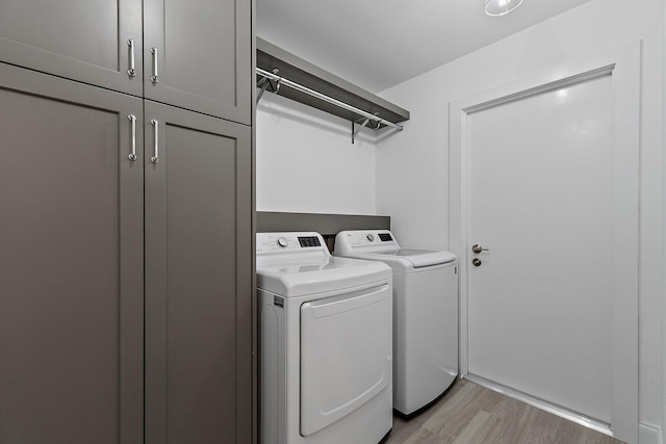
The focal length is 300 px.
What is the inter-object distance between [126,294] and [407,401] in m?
1.57

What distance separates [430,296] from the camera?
74.0 inches

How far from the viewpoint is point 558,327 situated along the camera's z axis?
1859 millimetres

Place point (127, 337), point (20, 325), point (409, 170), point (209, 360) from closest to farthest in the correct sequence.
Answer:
point (20, 325) → point (127, 337) → point (209, 360) → point (409, 170)

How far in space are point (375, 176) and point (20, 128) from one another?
2408 millimetres

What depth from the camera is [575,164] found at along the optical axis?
179 centimetres

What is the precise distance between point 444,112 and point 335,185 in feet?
3.38

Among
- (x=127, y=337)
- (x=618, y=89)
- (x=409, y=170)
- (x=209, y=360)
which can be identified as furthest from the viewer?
(x=409, y=170)

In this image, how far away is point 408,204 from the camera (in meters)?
2.59

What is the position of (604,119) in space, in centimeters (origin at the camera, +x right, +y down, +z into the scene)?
(153, -58, 169)

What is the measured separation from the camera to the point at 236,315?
125 cm

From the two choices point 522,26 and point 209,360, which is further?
point 522,26

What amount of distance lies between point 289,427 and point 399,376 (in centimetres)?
81

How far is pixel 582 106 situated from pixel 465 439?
6.56 ft

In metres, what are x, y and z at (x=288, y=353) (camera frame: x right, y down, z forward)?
(-0.18, 0.52, 1.20)

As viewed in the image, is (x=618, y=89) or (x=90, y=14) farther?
(x=618, y=89)

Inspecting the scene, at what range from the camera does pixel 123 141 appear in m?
0.97

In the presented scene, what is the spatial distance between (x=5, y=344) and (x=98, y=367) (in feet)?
0.77

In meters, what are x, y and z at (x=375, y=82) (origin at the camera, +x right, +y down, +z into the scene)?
(0.37, -1.23, 2.65)

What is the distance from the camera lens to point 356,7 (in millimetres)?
1731

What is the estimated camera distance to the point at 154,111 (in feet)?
3.40

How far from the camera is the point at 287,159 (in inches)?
86.4

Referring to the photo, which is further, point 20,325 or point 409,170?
point 409,170
